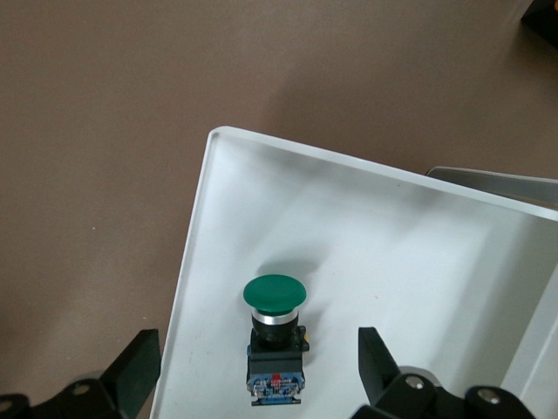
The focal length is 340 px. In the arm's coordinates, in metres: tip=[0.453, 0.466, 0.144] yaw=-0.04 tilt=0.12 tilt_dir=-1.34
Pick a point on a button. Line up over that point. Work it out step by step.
Button: pixel (276, 335)
Spot straight below the gripper: (260, 295)
Offset right in the picture ~ 0.010 m
Offset up in the picture ~ -0.026 m
Picture right, in the arm's axes = (cos(yaw), sin(yaw)) = (cos(-0.04), sin(-0.04)) = (0.999, -0.040)
Picture up, in the arm's axes = (-sin(yaw), cos(yaw)) = (0.040, 0.999)
Move = offset right * picture right + offset up * picture up = 0.010 * (0.999, -0.040) + (-0.026) * (0.040, 0.999) = (0.009, -0.026) m
Target = tip + move = (0.453, 0.466) + (0.009, -0.026) = (0.462, 0.440) m
Length of the move = sqrt(0.009**2 + (-0.026)**2) = 0.028 m
Already lined up (within 0.02 m)? 0.028 >= 0.02, so no
